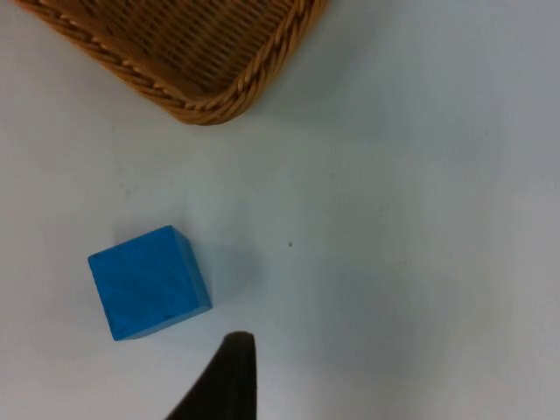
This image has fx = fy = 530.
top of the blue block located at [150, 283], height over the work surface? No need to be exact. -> 2 inches
